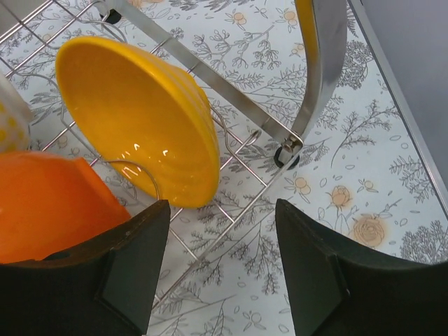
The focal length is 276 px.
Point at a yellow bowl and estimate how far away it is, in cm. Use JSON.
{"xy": [140, 119], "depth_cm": 19.1}
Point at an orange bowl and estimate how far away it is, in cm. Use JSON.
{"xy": [49, 203], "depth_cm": 13.4}
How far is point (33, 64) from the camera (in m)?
0.306
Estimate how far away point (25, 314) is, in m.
0.047
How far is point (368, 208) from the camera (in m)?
0.253
